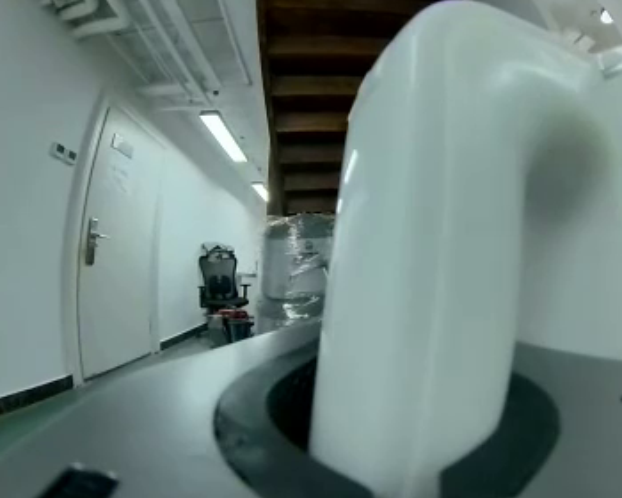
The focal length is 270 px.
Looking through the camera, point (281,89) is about 1.6 meters away.
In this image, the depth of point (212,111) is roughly 2.5 meters.
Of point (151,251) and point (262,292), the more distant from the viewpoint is point (151,251).
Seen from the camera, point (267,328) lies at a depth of 1.4 meters.
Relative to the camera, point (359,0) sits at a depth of 1.1 meters.
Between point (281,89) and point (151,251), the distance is 2.1 meters.
